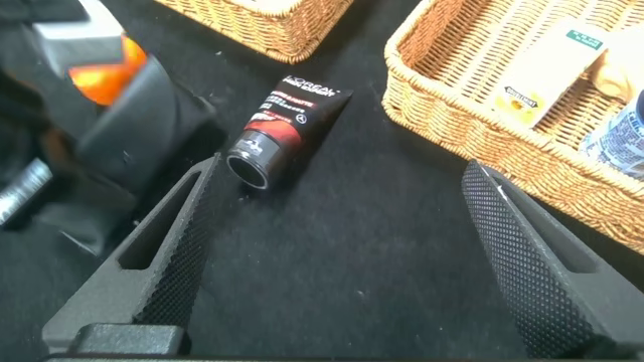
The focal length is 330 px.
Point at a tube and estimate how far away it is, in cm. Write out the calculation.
Pixel: (294, 119)
Endpoints: (260, 105), (305, 142)
Span in pixels = sqrt((305 - 260)^2 + (142 - 105)^2) = 58 px
True span: about 5.3 cm
Distance = focal length * true span / span in pixels = 330 * 5.3 / 58 = 30.2 cm
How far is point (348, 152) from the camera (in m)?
0.30
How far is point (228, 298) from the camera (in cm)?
26.8
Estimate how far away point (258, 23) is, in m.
0.32
